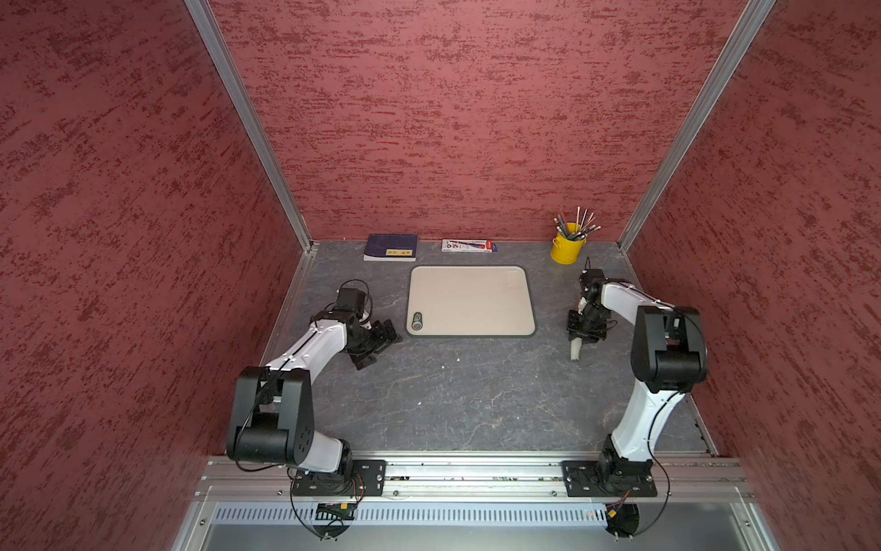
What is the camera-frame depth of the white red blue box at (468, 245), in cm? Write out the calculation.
Opposite edges: (439, 245), (497, 245)
Real span: about 21.1 cm
Span in pixels = 497 - 439 = 58 px
Focal length: about 330 px
Distance = focal length * real span / span in pixels = 330 * 21.1 / 58 = 120.1 cm
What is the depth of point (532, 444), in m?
0.805
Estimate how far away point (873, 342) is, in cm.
53.3
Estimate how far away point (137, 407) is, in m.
0.597
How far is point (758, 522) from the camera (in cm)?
71.8
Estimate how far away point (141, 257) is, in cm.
59.9
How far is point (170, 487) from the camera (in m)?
0.670
